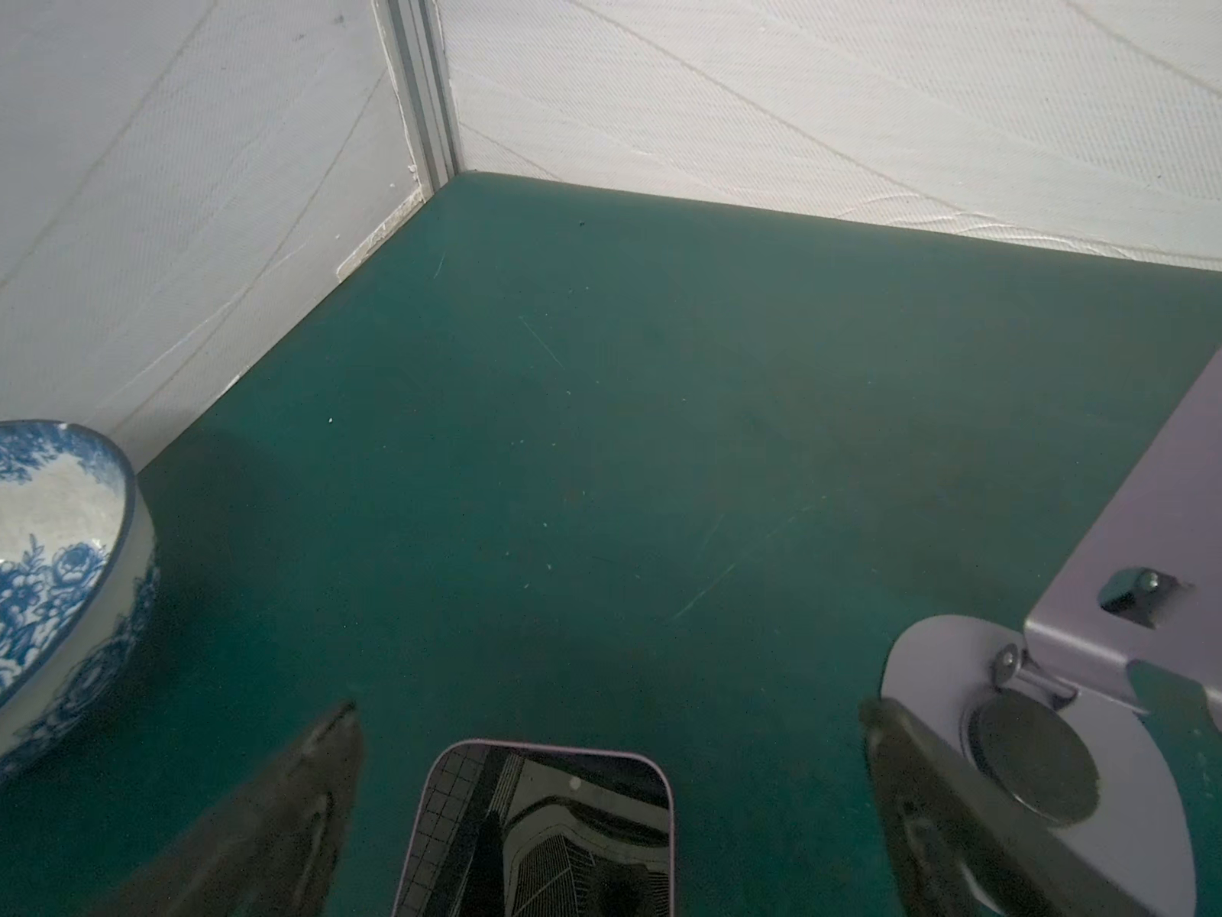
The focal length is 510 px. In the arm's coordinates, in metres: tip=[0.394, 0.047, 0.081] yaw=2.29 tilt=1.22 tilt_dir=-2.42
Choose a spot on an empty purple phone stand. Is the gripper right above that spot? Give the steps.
Empty purple phone stand: pixel (1194, 555)
Spot straight below the gripper: (612, 811)
Error right in the picture ≈ 0.123 m
Error up in the picture ≈ 0.029 m
Picture right, in the arm's axes = (cos(yaw), sin(yaw)) = (cos(2.29), sin(2.29)) = (-0.659, 0.752)
Picture up, in the arm's axes = (-sin(yaw), cos(yaw)) = (-0.752, -0.659)
Move = error right × picture right + error up × picture up = 0.123 × (-0.659, 0.752) + 0.029 × (-0.752, -0.659) = (-0.103, 0.073) m
Goal = tip + move = (0.394, 0.047) + (-0.103, 0.073) = (0.291, 0.120) m
Length of the move = √((-0.103)² + 0.073²) = 0.126 m
Lined up (within 0.02 m)? 0.126 ≥ 0.02, so no
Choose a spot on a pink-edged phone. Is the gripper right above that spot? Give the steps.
Pink-edged phone: pixel (544, 827)
Spot straight below the gripper: (612, 811)
Error right in the picture ≈ -0.019 m
Error up in the picture ≈ -0.003 m
Picture right, in the arm's axes = (cos(yaw), sin(yaw)) = (cos(2.29), sin(2.29)) = (-0.659, 0.752)
Picture up, in the arm's axes = (-sin(yaw), cos(yaw)) = (-0.752, -0.659)
Move = error right × picture right + error up × picture up = -0.019 × (-0.659, 0.752) + (-0.003) × (-0.752, -0.659) = (0.015, -0.012) m
Goal = tip + move = (0.394, 0.047) + (0.015, -0.012) = (0.409, 0.035) m
Length of the move = √(0.015² + (-0.012)²) = 0.019 m
Lined up (within 0.02 m)? 0.019 < 0.02, so yes
